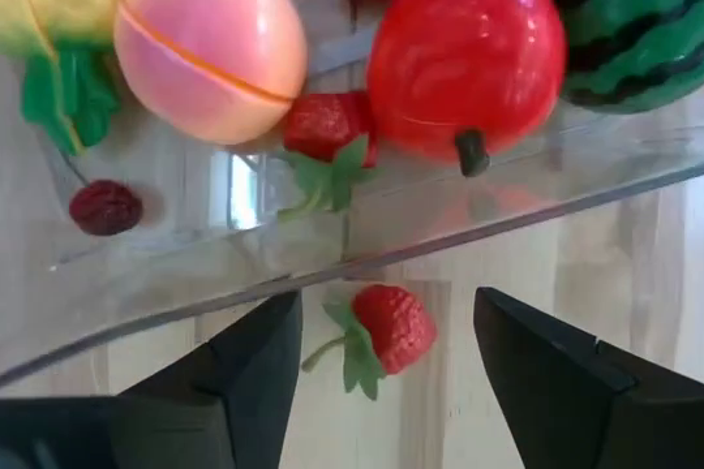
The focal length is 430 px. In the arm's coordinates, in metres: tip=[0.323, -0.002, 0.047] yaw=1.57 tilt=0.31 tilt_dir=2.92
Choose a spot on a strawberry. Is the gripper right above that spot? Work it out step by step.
Strawberry: at (389, 330)
Spot straight below the gripper: (376, 272)
Offset right in the image ~ 0.002 m
Offset up in the image ~ -0.016 m
Image right, in the arm's axes = (cos(yaw), sin(yaw)) = (cos(1.57), sin(1.57)) = (0.001, 1.000)
Image up, in the arm's axes = (-sin(yaw), cos(yaw)) = (-1.000, 0.001)
Move = offset right * image right + offset up * image up = 0.002 * (0.001, 1.000) + (-0.016) * (-1.000, 0.001) = (0.016, 0.002) m
Target = tip + move = (0.323, -0.002) + (0.016, 0.002) = (0.339, 0.000) m
Length of the move = sqrt(0.016**2 + 0.002**2) = 0.016 m
Lined up (within 0.02 m)? 0.016 < 0.02, so yes
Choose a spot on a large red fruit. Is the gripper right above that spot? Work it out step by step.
Large red fruit: at (467, 68)
Spot straight below the gripper: (376, 272)
Offset right in the image ~ 0.018 m
Offset up in the image ~ 0.060 m
Image right, in the arm's axes = (cos(yaw), sin(yaw)) = (cos(1.57), sin(1.57)) = (0.001, 1.000)
Image up, in the arm's axes = (-sin(yaw), cos(yaw)) = (-1.000, 0.001)
Move = offset right * image right + offset up * image up = 0.018 * (0.001, 1.000) + 0.060 * (-1.000, 0.001) = (-0.060, 0.018) m
Target = tip + move = (0.323, -0.002) + (-0.060, 0.018) = (0.263, 0.016) m
Length of the move = sqrt((-0.060)**2 + 0.018**2) = 0.063 m
Lined up (within 0.02 m)? 0.063 >= 0.02, so no
